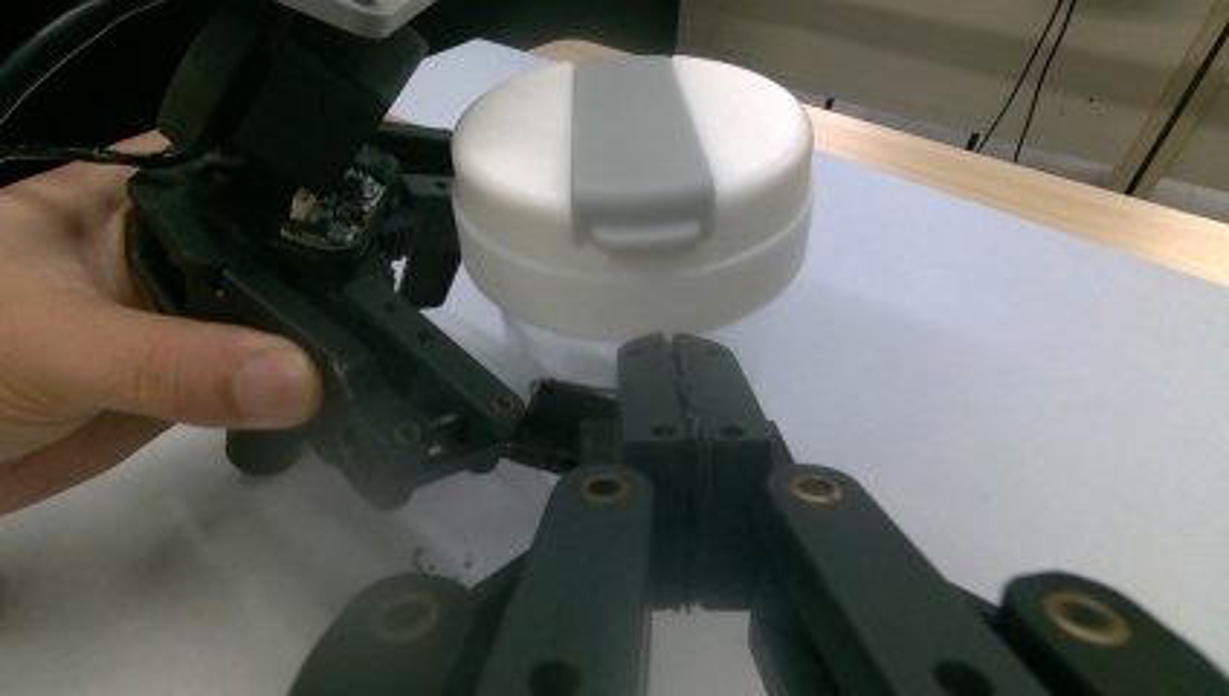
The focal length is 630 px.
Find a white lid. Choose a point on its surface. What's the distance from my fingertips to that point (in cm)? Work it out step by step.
Where the fingertips would meet: pixel (663, 384), depth ≈ 11.2 cm
White lid: pixel (633, 158), depth ≈ 12.0 cm
Ahead = object depth - fingertip depth = 12.0 - 11.2 = 0.8 cm
Right of the fingertips ≈ -0.5 cm
Down from the fingertips ≈ -4.3 cm
Straight-line distance = √(ahead² + right² + down²) = √(0.8² + (-0.5)² + (-4.3)²) = 4.4 cm
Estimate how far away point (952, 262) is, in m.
0.28
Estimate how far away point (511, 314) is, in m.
0.13
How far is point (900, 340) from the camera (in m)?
0.25
